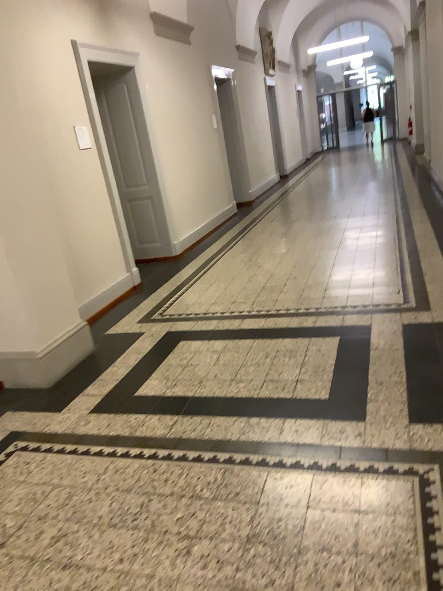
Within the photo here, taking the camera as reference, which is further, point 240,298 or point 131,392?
point 240,298

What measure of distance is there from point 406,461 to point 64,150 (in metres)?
3.85

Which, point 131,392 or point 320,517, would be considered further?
point 131,392

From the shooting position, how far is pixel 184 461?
93.6 inches

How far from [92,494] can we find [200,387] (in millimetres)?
982

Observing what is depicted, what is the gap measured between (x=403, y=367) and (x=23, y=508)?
7.03ft

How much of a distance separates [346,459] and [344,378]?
2.41 feet

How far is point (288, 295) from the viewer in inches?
172

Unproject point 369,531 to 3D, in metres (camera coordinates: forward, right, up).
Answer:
(1.81, 0.54, -0.87)

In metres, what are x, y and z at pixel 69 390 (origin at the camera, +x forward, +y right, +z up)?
(3.30, -1.03, -0.65)

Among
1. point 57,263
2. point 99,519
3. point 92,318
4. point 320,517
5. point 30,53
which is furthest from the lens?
point 92,318

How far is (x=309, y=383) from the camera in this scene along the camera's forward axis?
290 centimetres

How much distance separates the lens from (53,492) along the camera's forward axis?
2311 millimetres

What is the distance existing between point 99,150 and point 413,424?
12.9ft

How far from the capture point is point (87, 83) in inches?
192

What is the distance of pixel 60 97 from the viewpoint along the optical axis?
448cm

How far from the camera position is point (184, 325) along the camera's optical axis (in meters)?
4.12

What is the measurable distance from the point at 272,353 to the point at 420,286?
1.55 metres

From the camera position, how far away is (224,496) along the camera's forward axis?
211 centimetres

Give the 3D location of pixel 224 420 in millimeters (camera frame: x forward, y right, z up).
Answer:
(2658, 8, -684)

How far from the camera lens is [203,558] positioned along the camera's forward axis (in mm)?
1812

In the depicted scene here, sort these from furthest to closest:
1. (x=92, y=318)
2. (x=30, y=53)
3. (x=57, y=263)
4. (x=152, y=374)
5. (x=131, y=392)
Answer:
(x=92, y=318)
(x=30, y=53)
(x=57, y=263)
(x=152, y=374)
(x=131, y=392)

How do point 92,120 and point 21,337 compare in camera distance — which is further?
point 92,120
